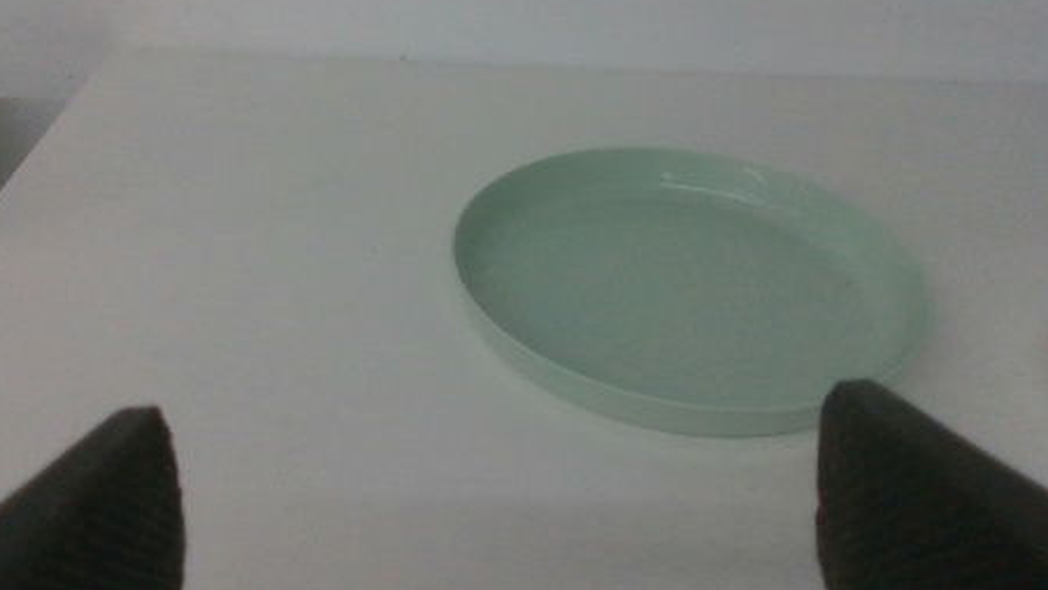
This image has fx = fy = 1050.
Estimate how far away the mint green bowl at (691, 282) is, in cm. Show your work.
Actual size ≈ 18.2 cm
Edges: (454, 236), (917, 347)
Apparent size = √((917 - 454)² + (347 - 236)²) = 476 px
Depth = focal length · actual size / apparent size = 1050 · 18.2 / 476 = 40.1 cm
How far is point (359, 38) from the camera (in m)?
0.619
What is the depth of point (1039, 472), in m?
0.342
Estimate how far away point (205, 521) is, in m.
0.312
